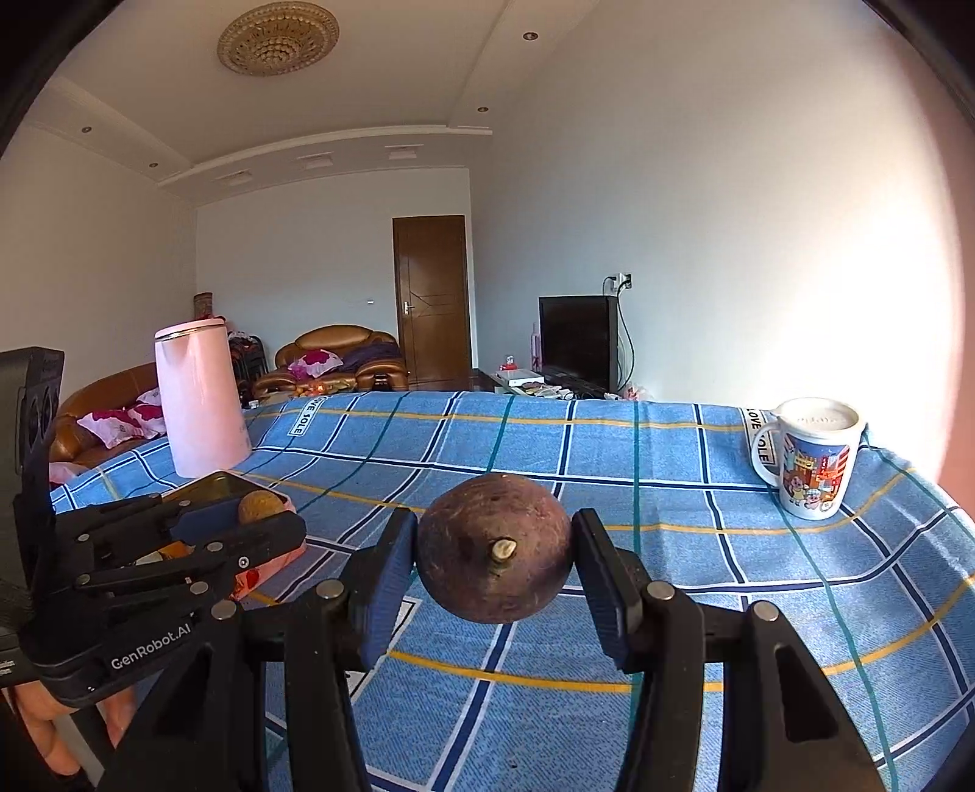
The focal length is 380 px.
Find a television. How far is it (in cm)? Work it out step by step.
Position in the image: (577, 325)
Opposite edges: (578, 296), (579, 379)
Span in pixels = sqrt((579 - 578)^2 + (379 - 296)^2) = 83 px
Actual span ≈ 41.5 cm
Distance = focal length * actual span / span in pixels = 380 * 41.5 / 83 = 190.0 cm
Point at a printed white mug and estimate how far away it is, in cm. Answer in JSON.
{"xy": [804, 471], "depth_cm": 24.6}
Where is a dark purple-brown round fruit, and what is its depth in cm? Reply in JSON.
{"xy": [495, 540], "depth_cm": 9.3}
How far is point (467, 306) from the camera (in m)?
4.47
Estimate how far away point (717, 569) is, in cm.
22.1
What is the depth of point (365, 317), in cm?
405.8
